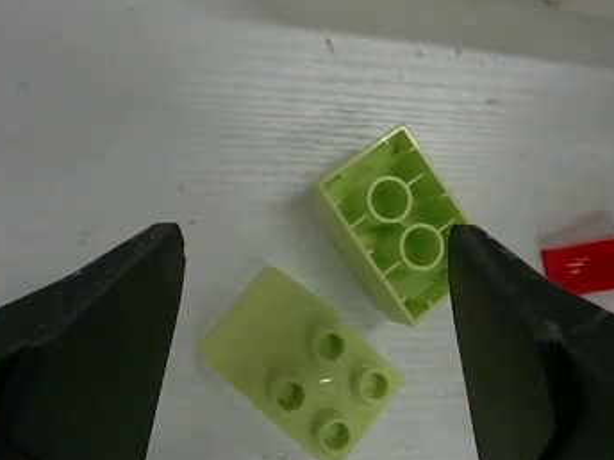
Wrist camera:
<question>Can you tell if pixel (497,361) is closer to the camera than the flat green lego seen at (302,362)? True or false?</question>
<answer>true</answer>
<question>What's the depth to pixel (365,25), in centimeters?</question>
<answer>22</answer>
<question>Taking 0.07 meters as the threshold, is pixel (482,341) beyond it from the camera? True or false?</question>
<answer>true</answer>
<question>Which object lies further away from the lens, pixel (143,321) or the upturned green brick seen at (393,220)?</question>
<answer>upturned green brick seen at (393,220)</answer>
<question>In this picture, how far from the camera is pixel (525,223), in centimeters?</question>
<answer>23</answer>
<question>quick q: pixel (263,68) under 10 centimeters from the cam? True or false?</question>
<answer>false</answer>
